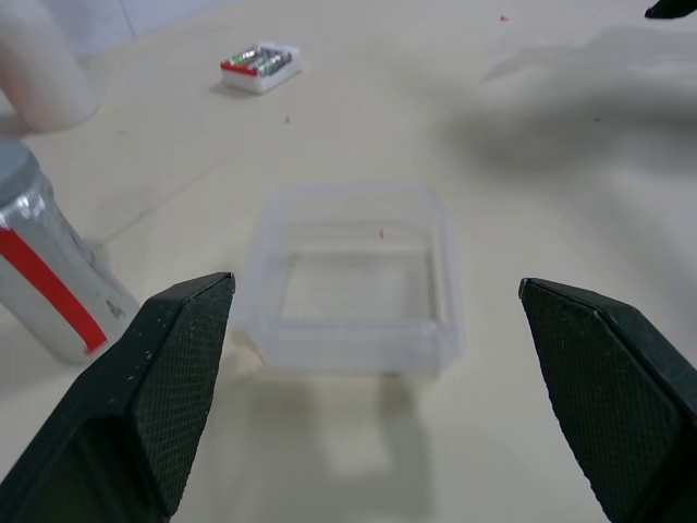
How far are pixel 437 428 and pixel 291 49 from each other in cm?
42.2

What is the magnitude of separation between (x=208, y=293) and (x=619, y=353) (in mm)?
74

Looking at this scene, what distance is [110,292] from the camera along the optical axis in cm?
23.0

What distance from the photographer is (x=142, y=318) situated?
72 mm

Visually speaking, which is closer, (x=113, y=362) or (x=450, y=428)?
(x=113, y=362)

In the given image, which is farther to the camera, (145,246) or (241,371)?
(145,246)

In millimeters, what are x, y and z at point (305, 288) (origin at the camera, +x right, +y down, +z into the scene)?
(-23, 14, 238)

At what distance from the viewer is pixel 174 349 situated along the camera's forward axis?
6.8 centimetres

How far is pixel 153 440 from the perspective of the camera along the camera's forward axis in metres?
0.061

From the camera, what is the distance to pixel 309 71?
465 millimetres

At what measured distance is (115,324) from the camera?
232 mm

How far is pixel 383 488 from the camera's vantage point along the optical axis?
165mm

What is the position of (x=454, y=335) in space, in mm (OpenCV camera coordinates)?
(52, 35, 207)

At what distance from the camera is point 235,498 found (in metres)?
0.165

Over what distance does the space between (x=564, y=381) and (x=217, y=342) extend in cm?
6.9

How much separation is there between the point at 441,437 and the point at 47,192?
201 millimetres

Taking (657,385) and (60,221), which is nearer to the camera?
(657,385)

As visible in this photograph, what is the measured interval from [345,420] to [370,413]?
11 millimetres

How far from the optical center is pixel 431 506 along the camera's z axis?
15.7cm

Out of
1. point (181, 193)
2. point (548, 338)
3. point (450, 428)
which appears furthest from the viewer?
point (181, 193)

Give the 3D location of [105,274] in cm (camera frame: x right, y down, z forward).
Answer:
(-13.1, 0.7, 23.1)

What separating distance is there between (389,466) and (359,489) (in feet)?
0.048

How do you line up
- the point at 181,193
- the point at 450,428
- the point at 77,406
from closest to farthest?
1. the point at 77,406
2. the point at 450,428
3. the point at 181,193
